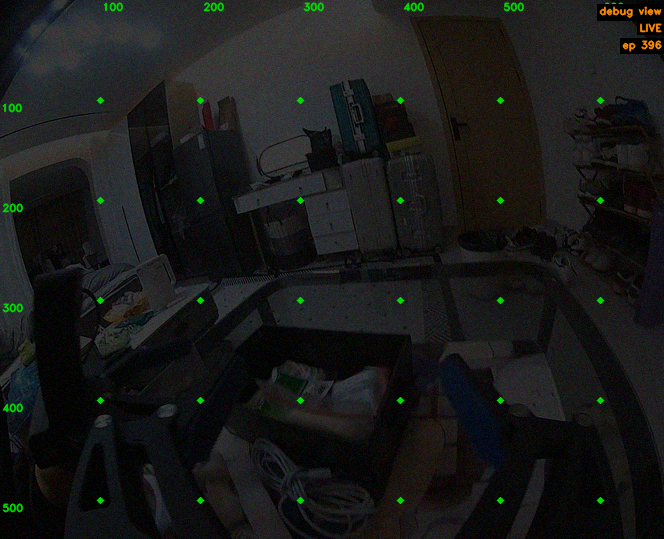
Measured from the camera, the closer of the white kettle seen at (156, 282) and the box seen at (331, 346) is the box.
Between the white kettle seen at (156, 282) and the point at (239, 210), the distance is 1.33 m.
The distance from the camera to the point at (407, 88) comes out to 1.81 m.
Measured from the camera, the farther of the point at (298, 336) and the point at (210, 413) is the point at (298, 336).
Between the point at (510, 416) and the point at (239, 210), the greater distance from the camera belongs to the point at (239, 210).
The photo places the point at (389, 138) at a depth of 1.74 m.
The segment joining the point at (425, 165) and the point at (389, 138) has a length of 0.37 m.
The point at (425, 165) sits 1.62 m from the camera.
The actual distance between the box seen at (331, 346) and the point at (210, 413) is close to 0.20 m.
